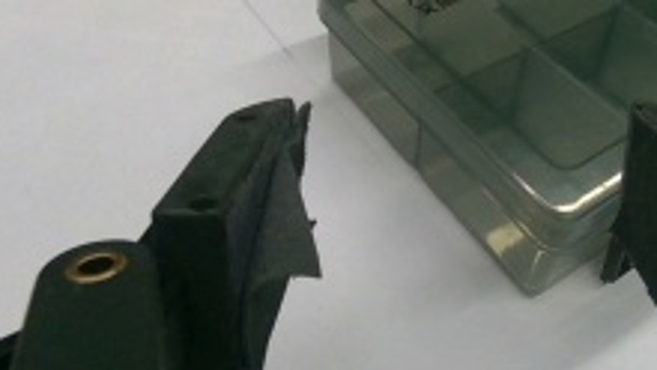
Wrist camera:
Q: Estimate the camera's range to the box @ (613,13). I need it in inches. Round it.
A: The box @ (613,13) sits about 9 in away.
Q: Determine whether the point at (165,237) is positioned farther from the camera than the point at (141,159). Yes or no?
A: No.
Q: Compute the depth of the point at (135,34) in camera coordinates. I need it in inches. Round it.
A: Roughly 12 in.
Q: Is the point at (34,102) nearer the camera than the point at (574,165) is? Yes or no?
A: No.
